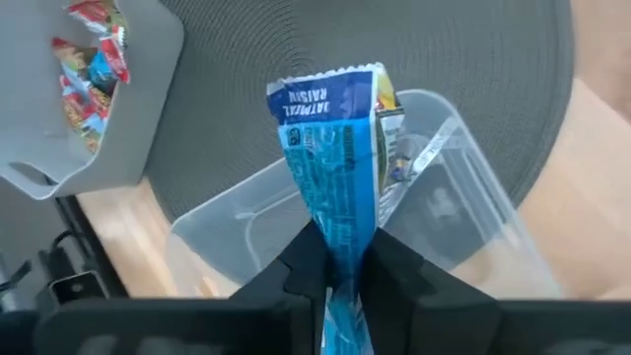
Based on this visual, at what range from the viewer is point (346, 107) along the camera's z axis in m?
0.071

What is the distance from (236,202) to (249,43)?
0.476 ft

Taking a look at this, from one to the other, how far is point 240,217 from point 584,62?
27.9 centimetres

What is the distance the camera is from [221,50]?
11.82 inches

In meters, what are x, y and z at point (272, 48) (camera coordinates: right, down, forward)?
(-0.038, -0.112, 0.281)

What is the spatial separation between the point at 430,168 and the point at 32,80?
0.387 metres

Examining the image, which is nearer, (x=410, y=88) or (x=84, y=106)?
(x=410, y=88)

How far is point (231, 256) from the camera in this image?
0.289 metres

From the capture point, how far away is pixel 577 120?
205 mm

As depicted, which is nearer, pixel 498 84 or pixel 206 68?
pixel 498 84

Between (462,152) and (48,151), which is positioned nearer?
(462,152)

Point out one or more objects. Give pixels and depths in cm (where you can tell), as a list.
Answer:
- blue bar (338,235): 7.9 cm
- open clear tub (445,217)
- blue-wrapped granola bar (330,148): 7.3 cm

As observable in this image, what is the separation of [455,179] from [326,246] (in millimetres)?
179

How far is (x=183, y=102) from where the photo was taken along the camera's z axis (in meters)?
0.314

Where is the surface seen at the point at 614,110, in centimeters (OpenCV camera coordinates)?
(18.8, -4.1, 19.8)

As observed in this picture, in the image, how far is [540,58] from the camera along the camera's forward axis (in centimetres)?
21.2

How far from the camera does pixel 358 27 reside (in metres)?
0.255

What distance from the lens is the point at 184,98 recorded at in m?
0.313
